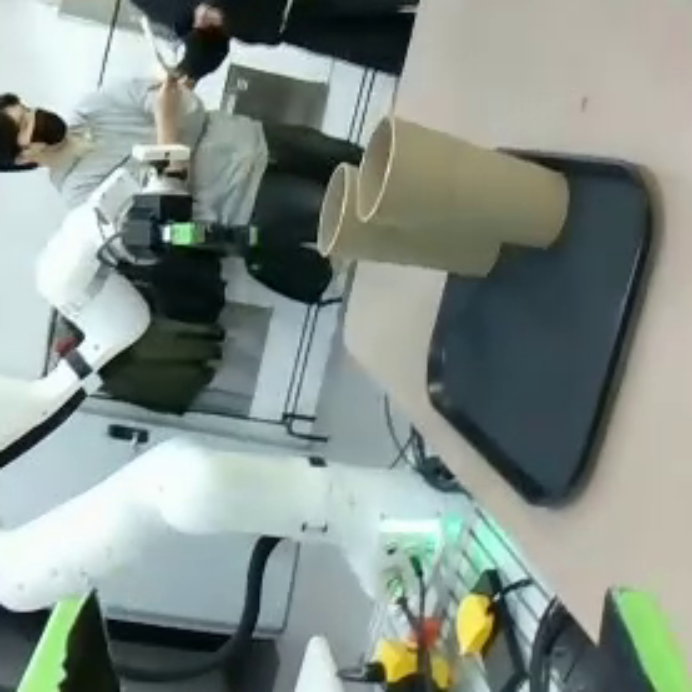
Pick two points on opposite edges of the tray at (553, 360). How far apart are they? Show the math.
Real size ≈ 26.1 cm
Opposite edges: (495, 468), (580, 158)
Size in the image = sqrt((580 - 495)^2 + (468 - 158)^2) = 321 px
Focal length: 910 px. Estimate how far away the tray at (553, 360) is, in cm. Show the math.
Depth = focal length * real size / size in the image = 910 * 26.1 / 321 = 74.0 cm
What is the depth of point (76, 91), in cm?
421.8
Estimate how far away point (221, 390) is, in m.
4.85
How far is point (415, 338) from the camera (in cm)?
102.1
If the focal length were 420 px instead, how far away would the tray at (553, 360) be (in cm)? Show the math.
Depth = focal length * real size / size in the image = 420 * 26.1 / 321 = 34.1 cm
